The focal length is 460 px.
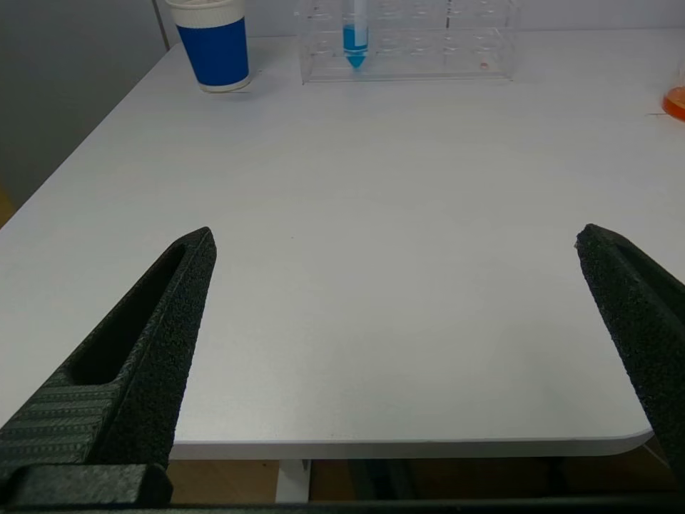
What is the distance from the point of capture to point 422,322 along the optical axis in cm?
26.2

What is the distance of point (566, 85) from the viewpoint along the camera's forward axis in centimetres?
48.6

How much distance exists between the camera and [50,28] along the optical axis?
2.389ft

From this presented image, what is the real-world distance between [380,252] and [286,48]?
1.404 ft

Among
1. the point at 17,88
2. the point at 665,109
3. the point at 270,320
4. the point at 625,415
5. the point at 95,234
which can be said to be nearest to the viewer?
the point at 625,415

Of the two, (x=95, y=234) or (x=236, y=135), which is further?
(x=236, y=135)

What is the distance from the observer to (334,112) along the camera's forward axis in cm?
46.8

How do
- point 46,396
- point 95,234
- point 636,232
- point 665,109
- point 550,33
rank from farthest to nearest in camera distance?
1. point 550,33
2. point 665,109
3. point 95,234
4. point 636,232
5. point 46,396

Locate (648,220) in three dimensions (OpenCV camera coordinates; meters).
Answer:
(0.218, -0.026, 0.315)

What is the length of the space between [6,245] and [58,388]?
329mm

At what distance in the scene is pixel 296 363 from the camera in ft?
0.82

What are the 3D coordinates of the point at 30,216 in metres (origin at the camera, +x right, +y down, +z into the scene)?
(-0.239, -0.031, 0.362)

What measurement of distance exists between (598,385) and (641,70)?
1.485ft

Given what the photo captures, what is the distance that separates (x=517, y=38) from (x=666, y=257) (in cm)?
43.3

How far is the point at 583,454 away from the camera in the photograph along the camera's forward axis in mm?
210

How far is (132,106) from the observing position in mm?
502

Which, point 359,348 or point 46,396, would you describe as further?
point 359,348

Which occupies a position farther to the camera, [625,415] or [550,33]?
[550,33]

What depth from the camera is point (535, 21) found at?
2.046 feet

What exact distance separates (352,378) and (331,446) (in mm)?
36

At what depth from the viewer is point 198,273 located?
11.0cm

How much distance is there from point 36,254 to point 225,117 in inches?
8.71

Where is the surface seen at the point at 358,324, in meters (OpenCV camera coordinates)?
(0.010, 0.039, 0.265)
